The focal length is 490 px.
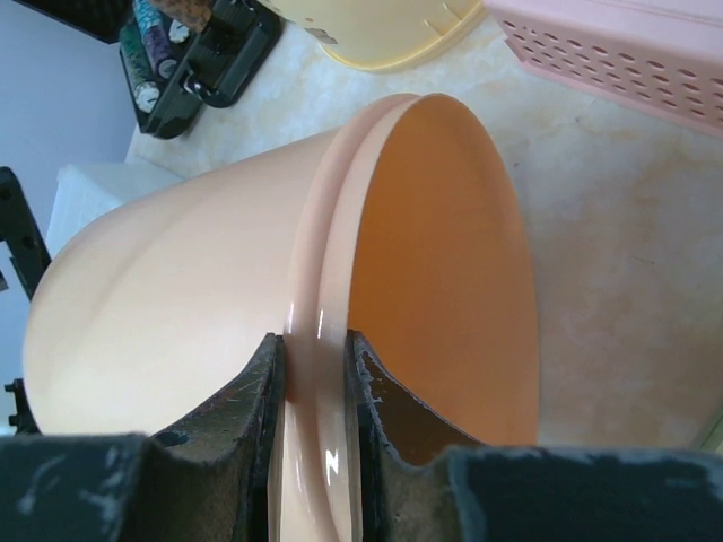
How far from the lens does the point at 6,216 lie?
0.951 ft

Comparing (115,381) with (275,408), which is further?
(115,381)

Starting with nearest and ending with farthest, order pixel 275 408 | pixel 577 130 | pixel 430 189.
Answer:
pixel 275 408, pixel 430 189, pixel 577 130

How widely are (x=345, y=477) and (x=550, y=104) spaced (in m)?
0.300

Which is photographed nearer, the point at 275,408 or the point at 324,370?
the point at 275,408

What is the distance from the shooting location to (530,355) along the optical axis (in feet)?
0.987

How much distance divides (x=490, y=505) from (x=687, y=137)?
0.326 m

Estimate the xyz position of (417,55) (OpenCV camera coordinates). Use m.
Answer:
(0.045, -0.175, 0.400)

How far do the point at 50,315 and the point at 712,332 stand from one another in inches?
13.66

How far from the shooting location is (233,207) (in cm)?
17.6

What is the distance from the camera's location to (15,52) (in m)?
0.659

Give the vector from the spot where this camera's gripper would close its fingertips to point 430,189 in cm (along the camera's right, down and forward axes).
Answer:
(4.7, -6.2, 9.9)

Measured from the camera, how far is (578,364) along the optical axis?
1.024 feet

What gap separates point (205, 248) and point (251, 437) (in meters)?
0.112

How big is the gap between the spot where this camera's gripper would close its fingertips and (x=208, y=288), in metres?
0.044

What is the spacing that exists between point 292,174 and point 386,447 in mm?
120

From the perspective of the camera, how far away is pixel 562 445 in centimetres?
31.3

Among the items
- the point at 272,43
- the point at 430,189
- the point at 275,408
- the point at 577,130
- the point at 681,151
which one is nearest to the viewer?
the point at 275,408

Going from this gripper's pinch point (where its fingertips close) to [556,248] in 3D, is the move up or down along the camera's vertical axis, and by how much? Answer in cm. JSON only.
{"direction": "up", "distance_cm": 3.6}

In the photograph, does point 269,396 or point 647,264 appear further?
point 647,264

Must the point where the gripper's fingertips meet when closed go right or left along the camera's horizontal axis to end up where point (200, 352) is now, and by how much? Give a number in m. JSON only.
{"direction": "left", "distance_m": 0.041}

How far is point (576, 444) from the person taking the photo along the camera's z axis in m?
0.308

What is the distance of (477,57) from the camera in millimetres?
381

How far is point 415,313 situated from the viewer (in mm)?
257

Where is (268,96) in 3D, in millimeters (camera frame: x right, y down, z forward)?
(-106, -197, 547)

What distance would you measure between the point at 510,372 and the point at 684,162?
156mm

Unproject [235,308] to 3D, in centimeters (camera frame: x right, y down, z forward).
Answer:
(-4.0, 1.2, 15.2)
